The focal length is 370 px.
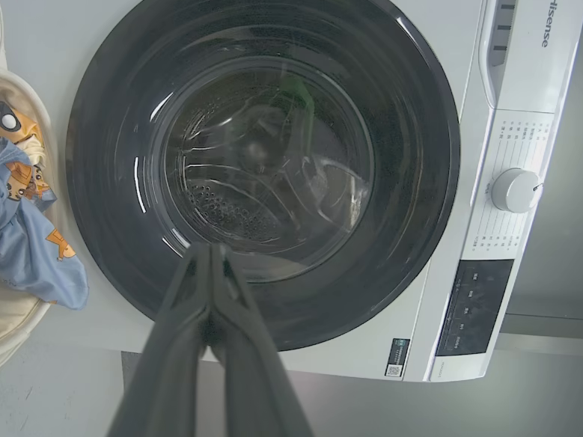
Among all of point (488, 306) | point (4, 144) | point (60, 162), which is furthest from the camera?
point (488, 306)

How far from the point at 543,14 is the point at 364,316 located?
1.444ft

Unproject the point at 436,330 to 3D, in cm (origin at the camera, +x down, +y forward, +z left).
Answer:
(16.9, 59.7, -21.5)

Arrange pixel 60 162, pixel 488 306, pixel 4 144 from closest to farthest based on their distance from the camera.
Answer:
1. pixel 4 144
2. pixel 60 162
3. pixel 488 306

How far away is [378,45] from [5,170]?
447 millimetres

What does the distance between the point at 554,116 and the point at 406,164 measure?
0.210 metres

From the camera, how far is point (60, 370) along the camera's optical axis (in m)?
0.846

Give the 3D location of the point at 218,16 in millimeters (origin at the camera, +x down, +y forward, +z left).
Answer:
(-237, 412, 84)

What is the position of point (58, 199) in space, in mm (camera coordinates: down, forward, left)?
(-27, 468, 328)

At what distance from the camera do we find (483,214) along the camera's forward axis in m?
0.564

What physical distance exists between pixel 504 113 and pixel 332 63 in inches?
9.47

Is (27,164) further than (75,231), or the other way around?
(75,231)

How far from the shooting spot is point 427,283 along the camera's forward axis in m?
0.569

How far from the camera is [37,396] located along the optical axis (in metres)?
0.748

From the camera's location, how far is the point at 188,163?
0.508m

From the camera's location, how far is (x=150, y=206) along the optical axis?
0.504 meters

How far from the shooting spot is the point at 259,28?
16.95 inches

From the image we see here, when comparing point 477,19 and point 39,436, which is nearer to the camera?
point 477,19

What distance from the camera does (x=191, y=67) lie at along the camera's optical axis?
449mm

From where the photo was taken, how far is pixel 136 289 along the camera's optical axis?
491mm

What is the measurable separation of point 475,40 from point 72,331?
0.719 meters

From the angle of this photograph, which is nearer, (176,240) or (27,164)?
(27,164)

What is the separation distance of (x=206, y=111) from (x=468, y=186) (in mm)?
372
